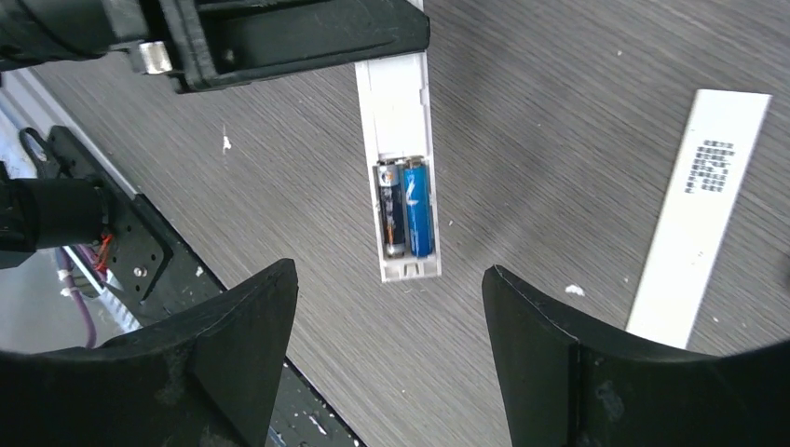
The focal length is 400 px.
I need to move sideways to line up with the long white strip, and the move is 157 mm right.
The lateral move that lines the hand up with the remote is 2 mm right.
